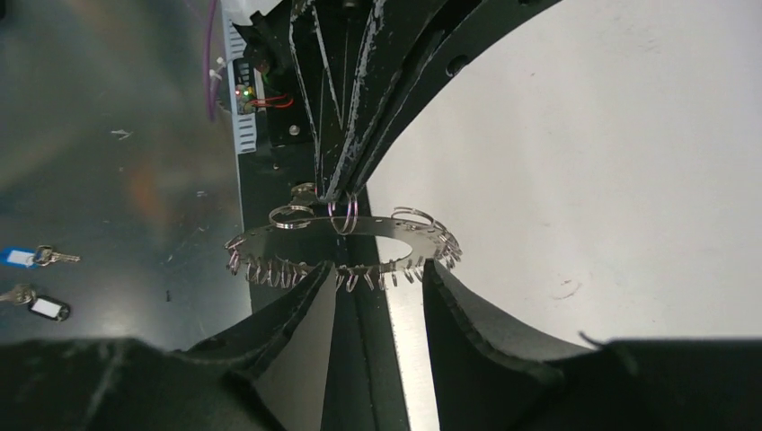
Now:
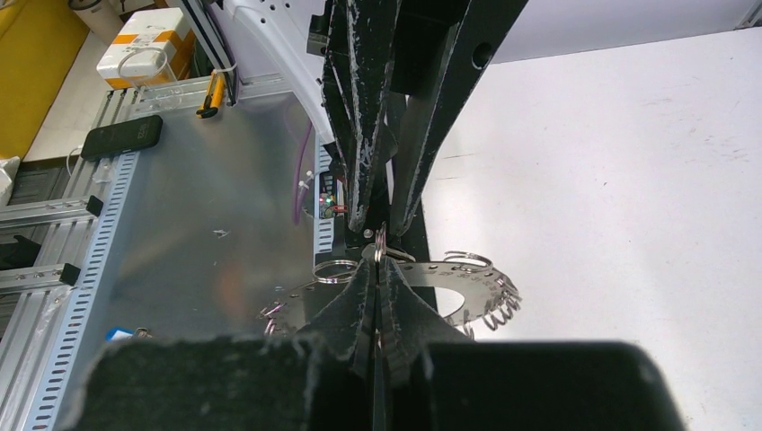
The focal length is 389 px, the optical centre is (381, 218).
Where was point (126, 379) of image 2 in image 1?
on the gripper
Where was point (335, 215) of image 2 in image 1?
[256, 110]
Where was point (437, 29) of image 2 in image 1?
moved
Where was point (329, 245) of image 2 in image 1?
[252, 144]
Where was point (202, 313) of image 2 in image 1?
[116, 225]
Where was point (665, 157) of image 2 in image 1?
[589, 47]
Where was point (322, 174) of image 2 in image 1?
[235, 62]
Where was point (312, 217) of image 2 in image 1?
[229, 113]
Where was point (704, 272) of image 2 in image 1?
[609, 160]
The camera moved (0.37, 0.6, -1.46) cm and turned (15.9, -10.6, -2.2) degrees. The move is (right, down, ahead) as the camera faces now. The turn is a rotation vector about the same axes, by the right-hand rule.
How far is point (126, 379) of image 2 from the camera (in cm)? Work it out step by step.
In image 1: it moves with the camera, so can't triangulate
Estimated depth ≈ 3.1 cm
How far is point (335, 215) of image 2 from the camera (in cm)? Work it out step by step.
In image 1: (256, 110)
Lens distortion: small
Corrected for the turn = (256, 110) rotated by (-15.9, 10.6, 2.2) degrees = (337, 220)
Parallax in y = 220 - 215 = 5 px, too small to triangulate
Estimated depth ≈ 59.4 cm
